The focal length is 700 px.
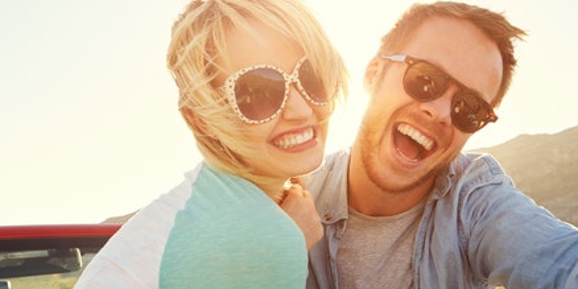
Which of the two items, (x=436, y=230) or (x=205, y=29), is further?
(x=436, y=230)

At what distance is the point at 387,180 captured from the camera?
9.66 ft

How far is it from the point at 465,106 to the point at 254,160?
1157 mm

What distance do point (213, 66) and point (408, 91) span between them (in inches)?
44.5

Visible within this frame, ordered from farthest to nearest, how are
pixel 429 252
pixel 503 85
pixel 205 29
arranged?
1. pixel 503 85
2. pixel 429 252
3. pixel 205 29

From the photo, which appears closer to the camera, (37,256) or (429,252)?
(429,252)

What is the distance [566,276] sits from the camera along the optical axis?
188 centimetres

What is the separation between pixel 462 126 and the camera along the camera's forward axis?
2967 mm

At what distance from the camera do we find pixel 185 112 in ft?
7.80

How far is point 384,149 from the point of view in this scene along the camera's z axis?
310cm

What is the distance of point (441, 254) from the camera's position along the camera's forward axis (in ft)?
8.63

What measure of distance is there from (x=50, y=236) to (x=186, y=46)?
1.66 m

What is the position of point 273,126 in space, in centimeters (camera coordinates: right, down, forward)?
(-5, -6, 230)

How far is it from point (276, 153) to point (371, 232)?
0.82 m

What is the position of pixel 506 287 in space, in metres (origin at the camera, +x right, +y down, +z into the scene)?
(0.70, 0.46, 2.25)

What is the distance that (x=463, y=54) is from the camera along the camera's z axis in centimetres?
307

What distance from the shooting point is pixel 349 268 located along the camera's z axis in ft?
9.46

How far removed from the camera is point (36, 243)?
11.2 ft

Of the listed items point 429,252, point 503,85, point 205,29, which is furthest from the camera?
point 503,85

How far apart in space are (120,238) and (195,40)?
2.15 feet

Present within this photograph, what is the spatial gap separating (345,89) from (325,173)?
0.77 m

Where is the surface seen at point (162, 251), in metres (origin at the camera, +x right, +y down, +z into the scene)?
(-0.33, 0.28, 1.87)

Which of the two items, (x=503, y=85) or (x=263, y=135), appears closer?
(x=263, y=135)
